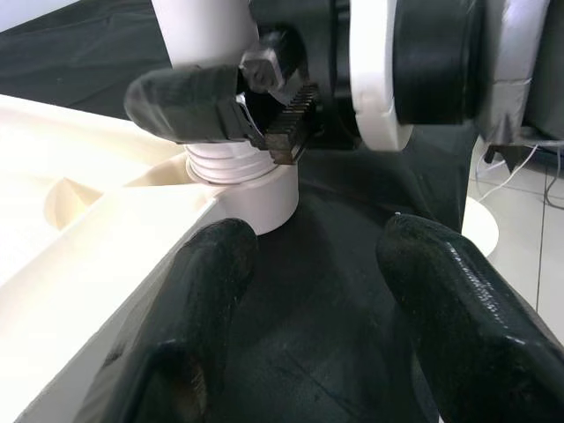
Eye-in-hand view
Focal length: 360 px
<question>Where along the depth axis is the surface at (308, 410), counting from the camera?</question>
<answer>approximately 13.0 centimeters</answer>
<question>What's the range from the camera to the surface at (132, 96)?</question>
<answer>approximately 12.6 centimeters</answer>
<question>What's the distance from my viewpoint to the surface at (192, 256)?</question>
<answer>approximately 7.5 centimeters</answer>
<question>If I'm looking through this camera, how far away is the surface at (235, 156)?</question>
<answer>approximately 14.2 centimeters</answer>
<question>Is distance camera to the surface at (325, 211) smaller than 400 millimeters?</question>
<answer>yes</answer>
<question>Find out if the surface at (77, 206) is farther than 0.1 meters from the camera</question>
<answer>yes</answer>
